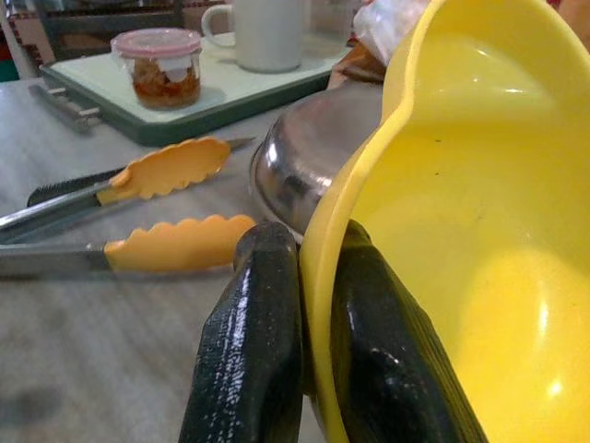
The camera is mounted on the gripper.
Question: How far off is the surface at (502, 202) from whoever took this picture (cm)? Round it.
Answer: Close to 14 centimetres.

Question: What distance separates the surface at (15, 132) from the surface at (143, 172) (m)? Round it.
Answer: Somewhere around 0.20 metres.

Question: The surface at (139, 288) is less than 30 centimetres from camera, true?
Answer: Yes.

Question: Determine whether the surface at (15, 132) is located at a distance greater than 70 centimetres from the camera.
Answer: No.

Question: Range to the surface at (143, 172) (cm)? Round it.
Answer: 25 centimetres or so.

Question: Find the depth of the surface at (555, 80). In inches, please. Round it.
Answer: The depth is 5 inches.

